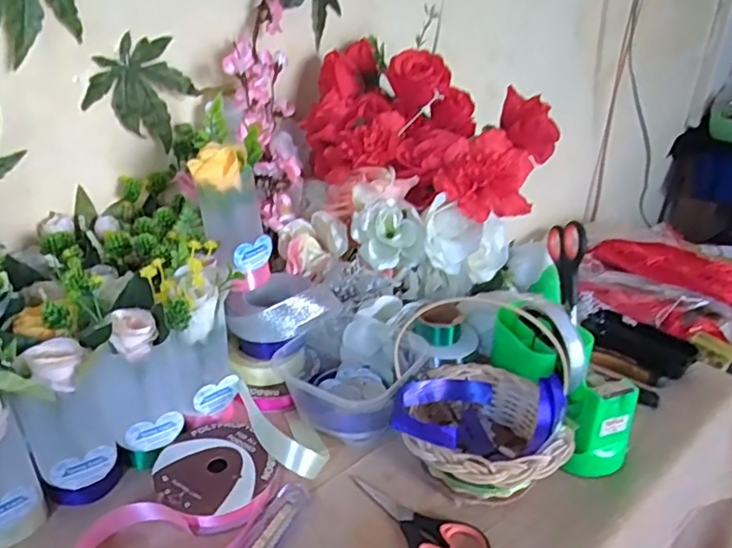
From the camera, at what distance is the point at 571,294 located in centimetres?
51.3

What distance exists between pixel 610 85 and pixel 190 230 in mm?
1071

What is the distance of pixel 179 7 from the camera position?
0.57 metres

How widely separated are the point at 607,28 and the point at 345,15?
0.70 meters

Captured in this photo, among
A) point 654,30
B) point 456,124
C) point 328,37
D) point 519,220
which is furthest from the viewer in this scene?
point 654,30

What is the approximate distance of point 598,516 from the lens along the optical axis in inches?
16.50

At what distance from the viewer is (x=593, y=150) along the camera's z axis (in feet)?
4.29

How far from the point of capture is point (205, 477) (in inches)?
17.22

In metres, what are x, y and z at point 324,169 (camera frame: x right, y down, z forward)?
(-0.046, -0.116, 0.632)

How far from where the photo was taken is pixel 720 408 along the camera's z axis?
52.8 cm

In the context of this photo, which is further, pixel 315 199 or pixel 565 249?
pixel 315 199

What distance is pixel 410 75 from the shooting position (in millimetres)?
605

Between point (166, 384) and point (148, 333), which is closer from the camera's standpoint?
point (148, 333)

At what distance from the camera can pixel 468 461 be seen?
40.4 centimetres

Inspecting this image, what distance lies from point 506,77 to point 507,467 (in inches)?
30.77

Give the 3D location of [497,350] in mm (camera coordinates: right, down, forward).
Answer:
(124, 72, 536)

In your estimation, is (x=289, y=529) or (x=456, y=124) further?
(x=456, y=124)

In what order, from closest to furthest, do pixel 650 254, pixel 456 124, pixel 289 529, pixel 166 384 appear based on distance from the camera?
pixel 289 529, pixel 166 384, pixel 456 124, pixel 650 254

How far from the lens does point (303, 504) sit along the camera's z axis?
0.43 meters

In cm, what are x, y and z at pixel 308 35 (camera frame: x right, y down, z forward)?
(-6.9, -28.3, 67.8)

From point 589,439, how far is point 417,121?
38.0 centimetres

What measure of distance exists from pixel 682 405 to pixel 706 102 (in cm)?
140.8

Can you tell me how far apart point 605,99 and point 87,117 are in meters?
1.10
